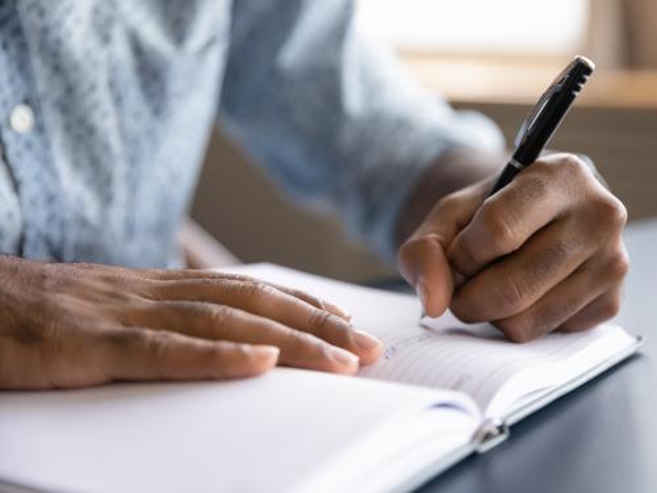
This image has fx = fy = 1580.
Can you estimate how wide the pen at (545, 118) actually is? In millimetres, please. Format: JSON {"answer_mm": 12}
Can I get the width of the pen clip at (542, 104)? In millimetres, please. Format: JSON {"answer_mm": 4}
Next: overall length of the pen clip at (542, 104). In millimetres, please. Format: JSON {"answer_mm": 41}
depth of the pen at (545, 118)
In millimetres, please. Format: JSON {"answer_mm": 641}
